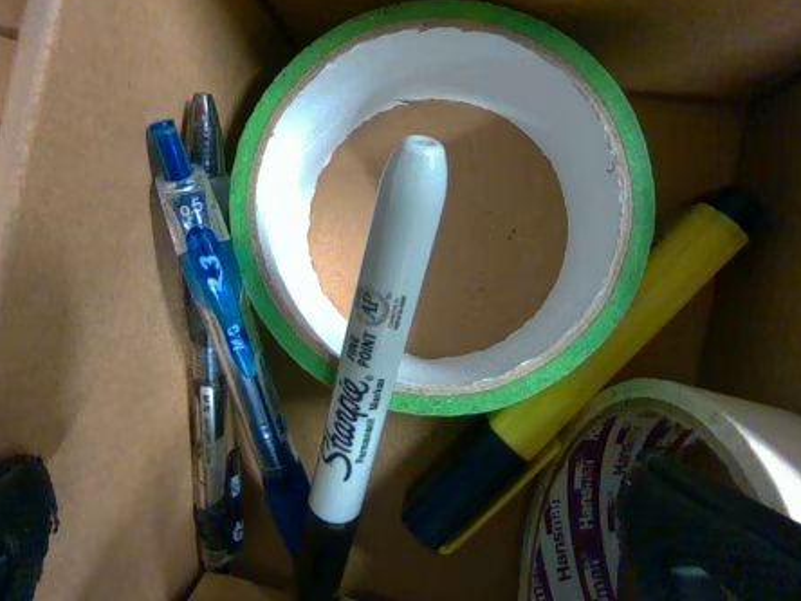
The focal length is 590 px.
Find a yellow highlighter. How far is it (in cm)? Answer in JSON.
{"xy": [511, 444], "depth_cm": 14.4}
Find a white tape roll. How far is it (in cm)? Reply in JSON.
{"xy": [791, 464], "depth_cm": 9.1}
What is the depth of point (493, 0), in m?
0.130
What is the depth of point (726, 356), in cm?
14.7
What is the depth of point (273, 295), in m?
0.133
